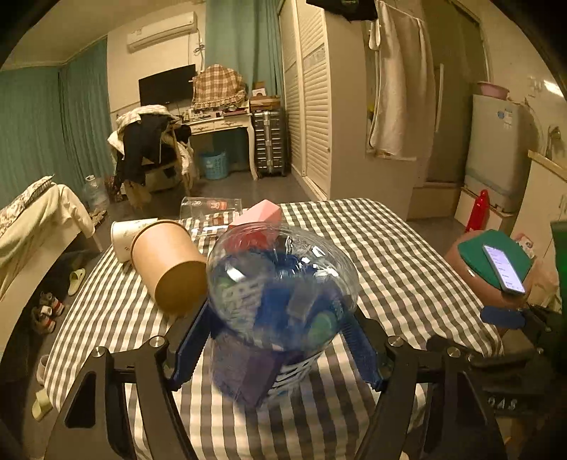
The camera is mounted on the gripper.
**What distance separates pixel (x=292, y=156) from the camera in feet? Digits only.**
7.0

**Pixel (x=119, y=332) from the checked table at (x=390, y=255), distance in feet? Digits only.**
1.2

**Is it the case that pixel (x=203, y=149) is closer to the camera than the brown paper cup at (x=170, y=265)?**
No.

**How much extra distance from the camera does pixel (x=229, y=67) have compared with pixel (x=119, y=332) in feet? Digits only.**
5.2

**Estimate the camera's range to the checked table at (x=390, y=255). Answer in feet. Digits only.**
0.9

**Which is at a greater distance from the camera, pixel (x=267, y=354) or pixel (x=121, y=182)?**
pixel (x=121, y=182)

